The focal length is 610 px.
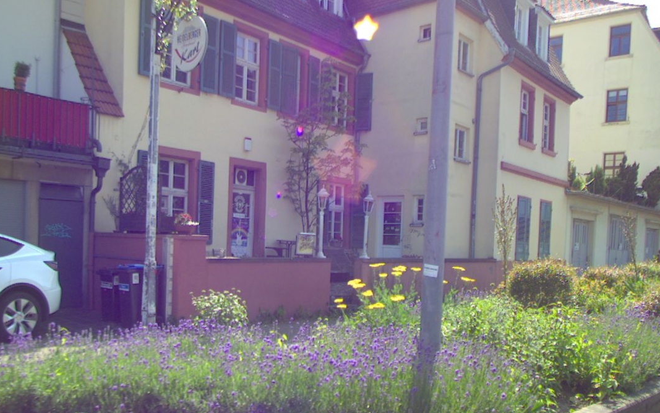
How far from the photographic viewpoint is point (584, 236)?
88.3ft

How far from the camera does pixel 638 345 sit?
19.4 ft

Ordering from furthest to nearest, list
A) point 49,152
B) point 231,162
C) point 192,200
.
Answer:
point 231,162 → point 192,200 → point 49,152

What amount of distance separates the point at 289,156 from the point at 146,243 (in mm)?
7398

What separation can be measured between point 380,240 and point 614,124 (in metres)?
24.1

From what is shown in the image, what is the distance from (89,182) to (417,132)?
963 cm

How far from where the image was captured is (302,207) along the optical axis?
17.1m

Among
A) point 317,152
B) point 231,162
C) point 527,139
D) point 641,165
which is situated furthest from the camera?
point 641,165

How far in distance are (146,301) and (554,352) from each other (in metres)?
6.41

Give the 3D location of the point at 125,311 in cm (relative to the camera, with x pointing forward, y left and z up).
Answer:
(976, 339, -165)

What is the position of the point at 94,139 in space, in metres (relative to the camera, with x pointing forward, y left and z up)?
(11.53, 4.55, 1.27)

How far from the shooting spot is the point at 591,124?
3803cm

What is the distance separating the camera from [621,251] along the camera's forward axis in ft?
99.5

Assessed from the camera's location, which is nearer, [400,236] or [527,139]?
[400,236]

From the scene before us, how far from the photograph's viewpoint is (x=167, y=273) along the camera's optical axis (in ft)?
32.8

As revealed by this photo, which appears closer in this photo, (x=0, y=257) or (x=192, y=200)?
(x=0, y=257)

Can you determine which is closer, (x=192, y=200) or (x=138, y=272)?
(x=138, y=272)

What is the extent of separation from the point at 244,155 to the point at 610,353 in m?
10.9

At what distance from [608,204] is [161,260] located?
23.2 meters

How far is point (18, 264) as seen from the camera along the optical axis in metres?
8.24

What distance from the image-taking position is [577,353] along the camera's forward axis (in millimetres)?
5634

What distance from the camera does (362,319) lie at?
217 inches

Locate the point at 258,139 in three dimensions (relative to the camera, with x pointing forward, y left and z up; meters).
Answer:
(15.67, 1.85, 1.64)
